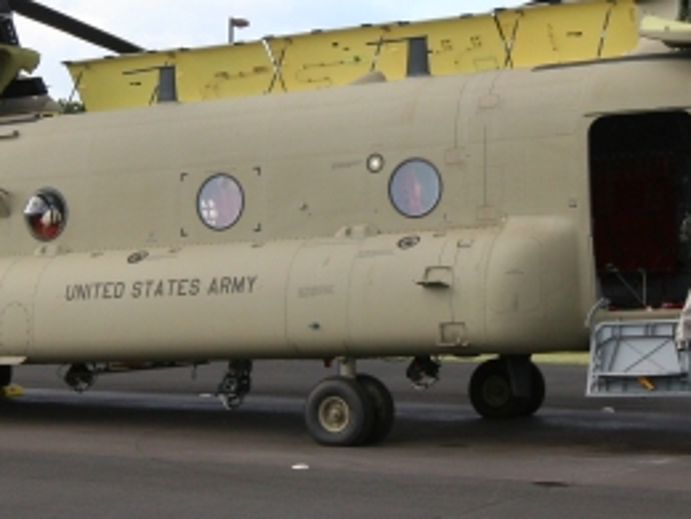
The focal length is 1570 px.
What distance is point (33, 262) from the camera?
58.0ft

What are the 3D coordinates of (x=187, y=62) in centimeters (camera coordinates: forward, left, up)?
(1818, 185, 230)

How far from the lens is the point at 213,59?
18014mm

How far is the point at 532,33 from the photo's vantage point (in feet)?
53.1

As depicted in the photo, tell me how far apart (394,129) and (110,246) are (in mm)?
3705

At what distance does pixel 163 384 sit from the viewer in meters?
23.0

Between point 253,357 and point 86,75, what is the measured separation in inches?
195

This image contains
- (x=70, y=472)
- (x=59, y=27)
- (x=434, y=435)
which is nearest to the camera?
(x=70, y=472)

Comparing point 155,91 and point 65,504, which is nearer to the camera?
point 65,504

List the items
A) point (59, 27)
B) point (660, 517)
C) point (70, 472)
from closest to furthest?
point (660, 517)
point (70, 472)
point (59, 27)

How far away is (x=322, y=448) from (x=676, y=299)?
12.5ft

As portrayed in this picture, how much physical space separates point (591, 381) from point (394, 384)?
27.5ft

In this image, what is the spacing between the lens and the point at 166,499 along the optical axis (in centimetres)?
1227

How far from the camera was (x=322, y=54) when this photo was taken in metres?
17.3

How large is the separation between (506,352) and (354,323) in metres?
1.49

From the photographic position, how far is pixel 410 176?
1554 centimetres

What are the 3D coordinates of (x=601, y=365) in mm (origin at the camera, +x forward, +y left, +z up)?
(14408, -2335, -962)

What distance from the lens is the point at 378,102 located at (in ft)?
52.4

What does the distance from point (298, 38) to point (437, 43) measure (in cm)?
172

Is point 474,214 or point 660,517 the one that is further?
point 474,214

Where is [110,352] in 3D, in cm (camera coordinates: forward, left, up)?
(1673, 250, -98)

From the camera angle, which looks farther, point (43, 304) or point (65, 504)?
point (43, 304)

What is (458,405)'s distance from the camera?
63.9 ft
